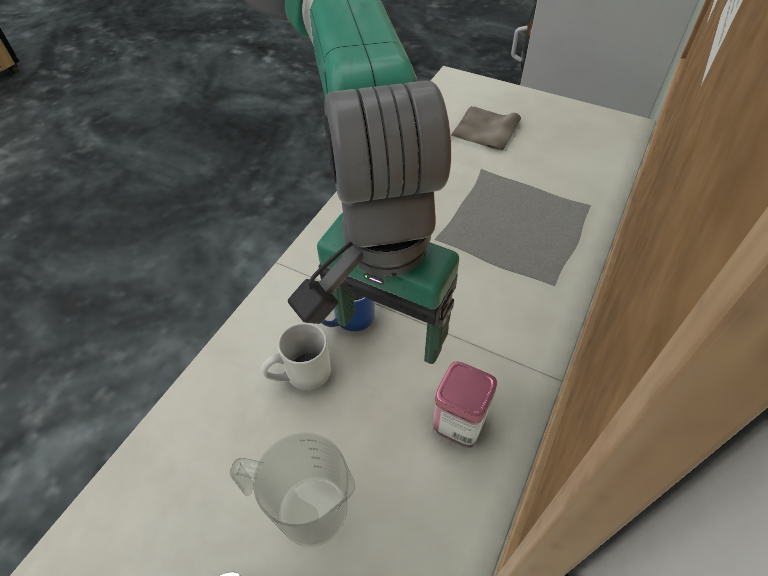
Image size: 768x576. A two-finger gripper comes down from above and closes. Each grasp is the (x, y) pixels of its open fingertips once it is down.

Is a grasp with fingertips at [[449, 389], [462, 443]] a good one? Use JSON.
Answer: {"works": false, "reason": "finger_hits_object"}

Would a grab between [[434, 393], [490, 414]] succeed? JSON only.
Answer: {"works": true}

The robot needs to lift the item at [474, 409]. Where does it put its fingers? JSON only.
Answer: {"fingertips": [[434, 393], [492, 409]]}

